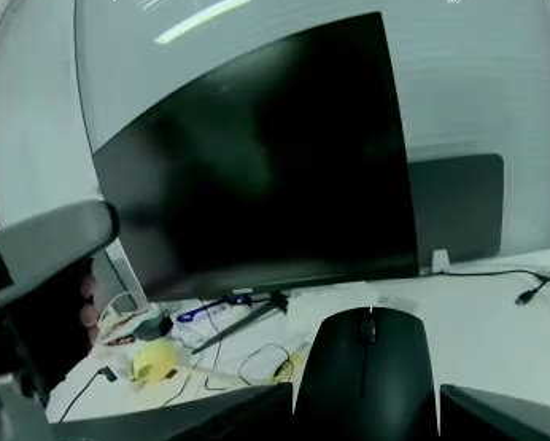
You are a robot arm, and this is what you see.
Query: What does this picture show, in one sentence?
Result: It shows a cluttered white desk seen from a gripper's camera, with a black computer mouse up close and a large monitor behind it.
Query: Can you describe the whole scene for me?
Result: A white desk holds a large dark monitor with a blank screen, tilted in the view. A black computer mouse is in the foreground between the gripper's fingers, and cables and assorted small items, including something round and yellow, lie on the left side of the desk. Pale panels stand behind the desk.
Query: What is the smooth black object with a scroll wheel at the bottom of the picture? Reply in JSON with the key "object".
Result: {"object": "computer mouse"}
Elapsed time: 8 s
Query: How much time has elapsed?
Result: 8 seconds have elapsed.
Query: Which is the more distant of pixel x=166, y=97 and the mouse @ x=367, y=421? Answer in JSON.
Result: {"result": "pixel x=166, y=97"}
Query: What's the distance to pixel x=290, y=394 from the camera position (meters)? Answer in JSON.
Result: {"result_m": 0.095}
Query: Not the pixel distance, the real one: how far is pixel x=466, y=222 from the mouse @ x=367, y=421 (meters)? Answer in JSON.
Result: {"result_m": 0.475}
